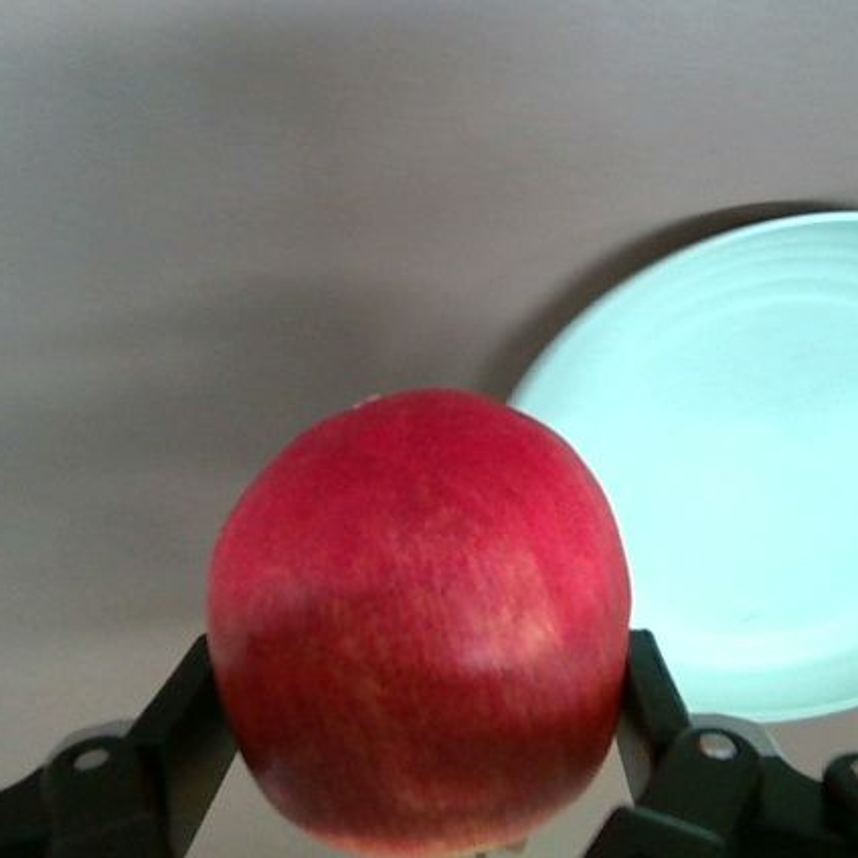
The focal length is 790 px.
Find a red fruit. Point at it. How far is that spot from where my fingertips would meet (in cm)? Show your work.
Where the fingertips would meet: pixel (427, 660), depth ≈ 16.4 cm
Red fruit: pixel (421, 589), depth ≈ 11.1 cm
Forward = object depth − fingertip depth = 11.1 − 16.4 = -5.3 cm
Right of the fingertips ≈ 0.3 cm
Down from the fingertips ≈ -2.9 cm
Straight-line distance = √(forward² + right² + down²) = √((-5.3)² + 0.3² + (-2.9)²) = 6.0 cm
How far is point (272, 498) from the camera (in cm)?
12.5
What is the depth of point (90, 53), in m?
0.237
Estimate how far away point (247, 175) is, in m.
0.254
